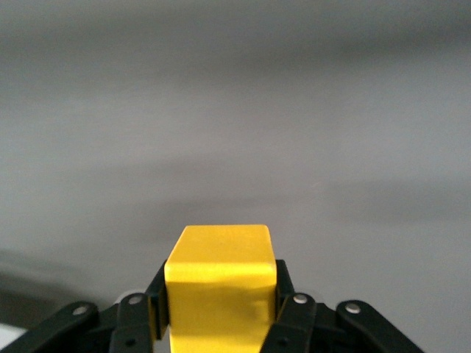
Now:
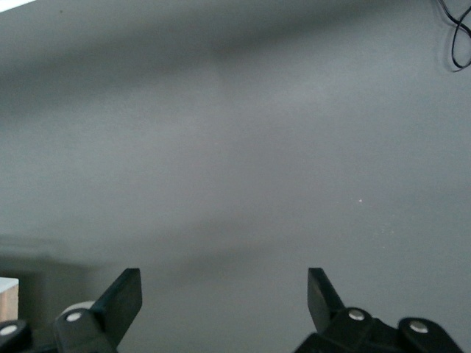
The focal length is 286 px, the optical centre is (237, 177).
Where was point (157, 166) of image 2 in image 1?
[224, 202]
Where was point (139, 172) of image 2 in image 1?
[196, 205]
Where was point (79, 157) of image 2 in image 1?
[113, 172]
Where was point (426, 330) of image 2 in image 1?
on the gripper
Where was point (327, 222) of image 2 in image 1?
[450, 313]
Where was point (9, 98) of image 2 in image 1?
[20, 74]
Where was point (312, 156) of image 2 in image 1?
[455, 225]
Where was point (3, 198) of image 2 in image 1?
[6, 207]
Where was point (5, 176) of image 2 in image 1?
[10, 180]
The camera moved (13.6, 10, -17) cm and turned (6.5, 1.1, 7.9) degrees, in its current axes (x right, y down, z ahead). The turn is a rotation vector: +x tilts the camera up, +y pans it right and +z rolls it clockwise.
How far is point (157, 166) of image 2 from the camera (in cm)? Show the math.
Match in image 1: (224, 202)
Lens distortion: small
Corrected for the turn = (224, 202) rotated by (-6.5, -1.1, -7.9) degrees = (224, 237)
Disparity in y = 237 − 166 = 71 px
Pixels from centre = 237 − 177 = 60 px
Depth = (focal length × move down − pixels from centre × move ahead) ÷ disparity = (286 × 10 − 60 × (-17)) ÷ 71 = (2860 − (-1020)) ÷ 71 = 3880 ÷ 71 = 54.6 cm
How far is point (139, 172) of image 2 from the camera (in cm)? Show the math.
Match in image 1: (196, 205)
Lens distortion: small
Corrected for the turn = (196, 205) rotated by (-6.5, -1.1, -7.9) degrees = (196, 244)
Disparity in y = 244 − 172 = 72 px
Pixels from centre = 244 − 177 = 67 px
Depth = (focal length × move down − pixels from centre × move ahead) ÷ disparity = (286 × 10 − 67 × (-17)) ÷ 72 = (2860 − (-1139)) ÷ 72 = 3999 ÷ 72 = 55.5 cm
